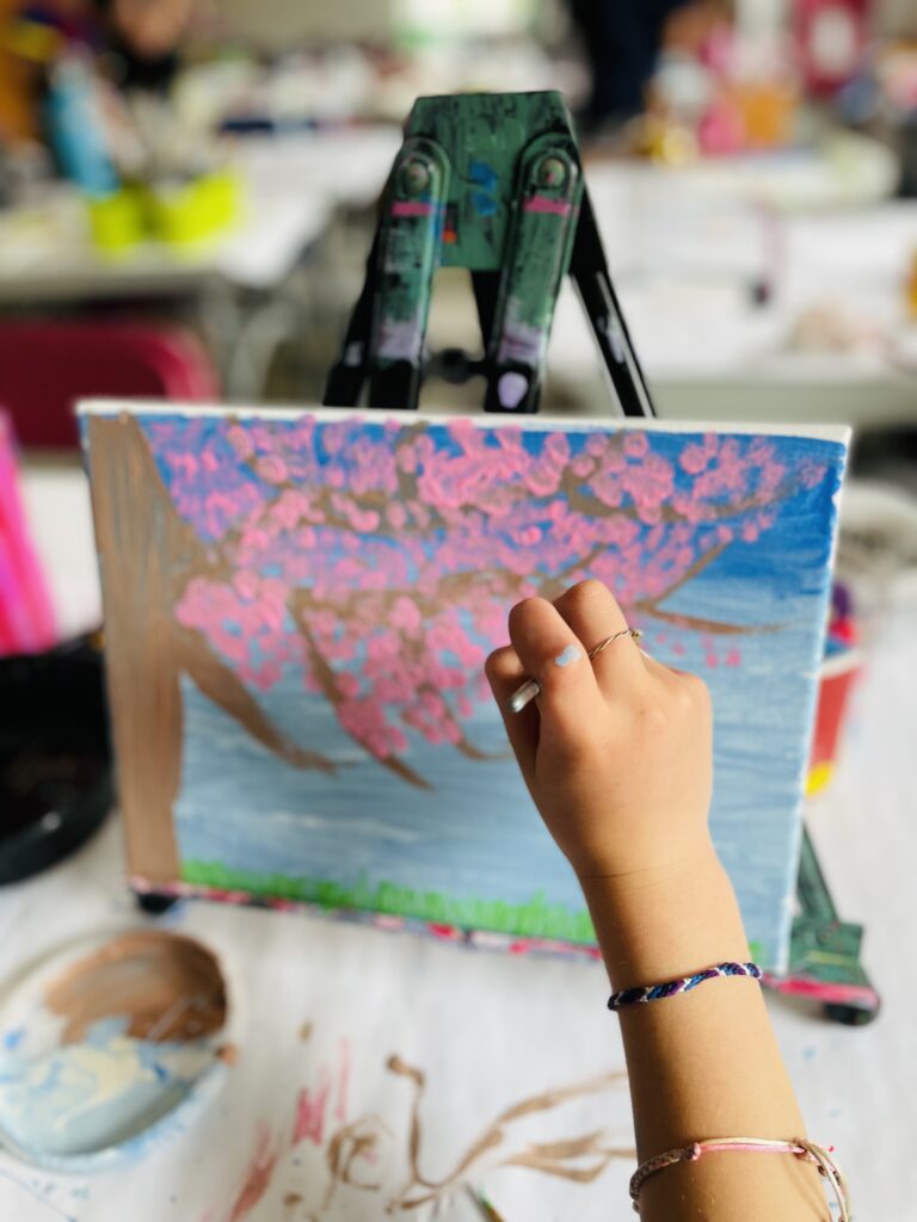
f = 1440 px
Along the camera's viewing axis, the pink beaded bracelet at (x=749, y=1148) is 49.8 cm out.
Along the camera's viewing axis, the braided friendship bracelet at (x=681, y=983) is 51.6 cm out.
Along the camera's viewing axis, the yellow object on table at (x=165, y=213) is 173.9 cm out.
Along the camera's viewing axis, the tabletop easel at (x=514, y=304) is 61.2 cm out.
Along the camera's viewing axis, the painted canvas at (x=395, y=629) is 63.2 cm out.
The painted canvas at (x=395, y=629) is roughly 31.3 cm across.
